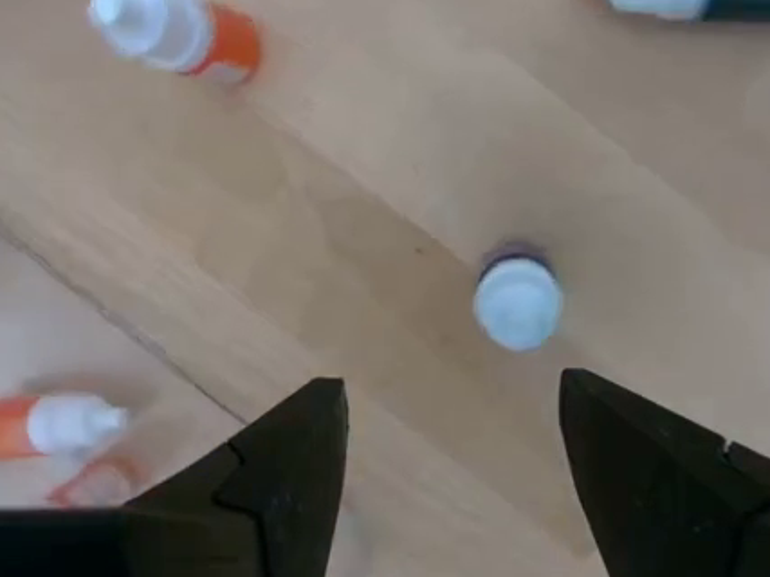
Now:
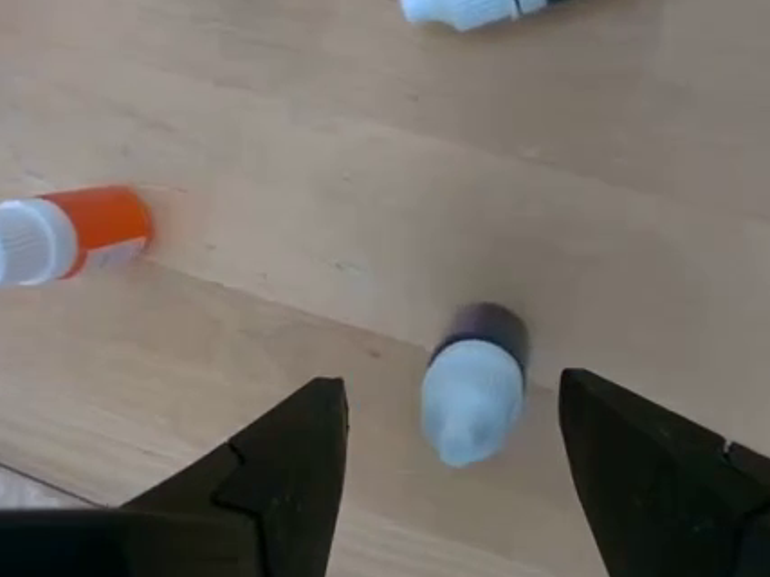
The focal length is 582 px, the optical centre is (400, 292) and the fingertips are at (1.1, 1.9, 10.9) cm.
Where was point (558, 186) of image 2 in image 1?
[623, 166]
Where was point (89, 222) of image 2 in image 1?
[222, 36]
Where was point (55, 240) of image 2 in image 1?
[198, 38]
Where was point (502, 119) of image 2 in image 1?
[607, 94]
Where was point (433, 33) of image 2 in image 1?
[588, 1]
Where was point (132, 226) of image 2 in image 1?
[247, 55]
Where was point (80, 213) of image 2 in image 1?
[221, 23]
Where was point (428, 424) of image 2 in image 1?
[477, 322]
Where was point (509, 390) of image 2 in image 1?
[553, 306]
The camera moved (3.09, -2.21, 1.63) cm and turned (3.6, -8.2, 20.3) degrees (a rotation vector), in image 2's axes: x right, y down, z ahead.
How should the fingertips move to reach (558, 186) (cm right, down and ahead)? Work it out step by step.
In image 1: (623, 166)
Lens distortion: small
With the camera's turn undone = (623, 166) rotated by (-3.6, 8.2, -20.3) degrees = (663, 109)
Shift in x = 663 - 558 = 105 px
Pixels from centre = 663 - 400 = 263 px
Depth = (focal length * move right - pixels from centre * move ahead) / shift = (582 * 3.09 - 263 * 1.63) / 105 = (1798.38 - 428.69) / 105 = 1369.69 / 105 = 13.0 cm
Right of the camera = (x - centre x) * depth / focal length = (558 - 400) * 13.0 / 582 = 3.5 cm
Down from the camera = (y - centre y) * depth / focal length = (186 - 292) * 13.0 / 582 = -2.4 cm
From the fingertips = (right, down, depth) - fingertips = (3.5, -2.4, 13.0) - (1.1, 1.9, 10.9) = (2.4, -4.3, 2.1) cm
Would closing now pinch that exact spot? no
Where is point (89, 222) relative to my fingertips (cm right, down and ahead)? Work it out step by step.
In image 1: (222, 36)
Lens distortion: small
With the camera's turn undone = (222, 36) rotated by (-3.6, 8.2, -20.3) degrees = (245, 145)
Shift in x = 245 - 89 = 156 px
Pixels from centre = 245 - 400 = -155 px
Depth = (focal length * move right - pixels from centre * move ahead) / shift = (582 * 3.09 - (-155) * 1.63) / 156 = (1798.38 - (-252.65)) / 156 = 2051.03 / 156 = 13.1 cm
Right of the camera = (x - centre x) * depth / focal length = (89 - 400) * 13.1 / 582 = -7.0 cm
Down from the camera = (y - centre y) * depth / focal length = (222 - 292) * 13.1 / 582 = -1.6 cm
From the fingertips = (right, down, depth) - fingertips = (-7.0, -1.6, 13.1) - (1.1, 1.9, 10.9) = (-8.1, -3.5, 2.2) cm
Would closing now pinch that exact spot? no
